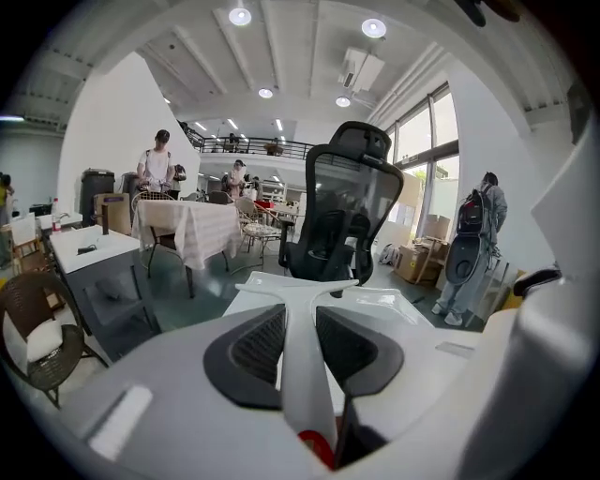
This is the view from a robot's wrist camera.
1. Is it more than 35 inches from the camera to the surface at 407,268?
yes
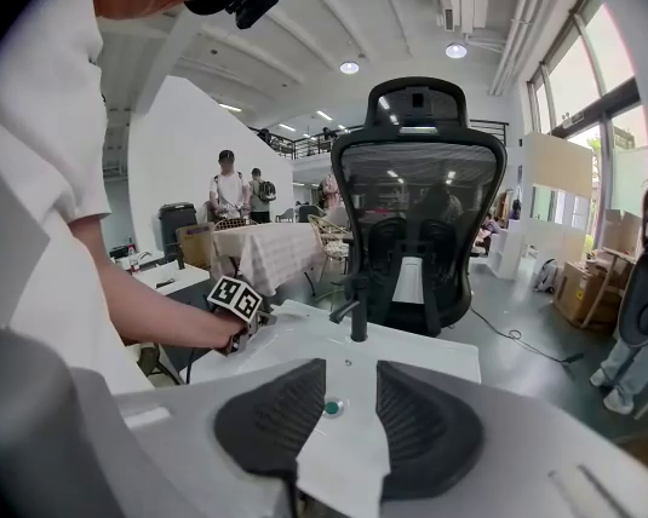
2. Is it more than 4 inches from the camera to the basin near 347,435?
yes
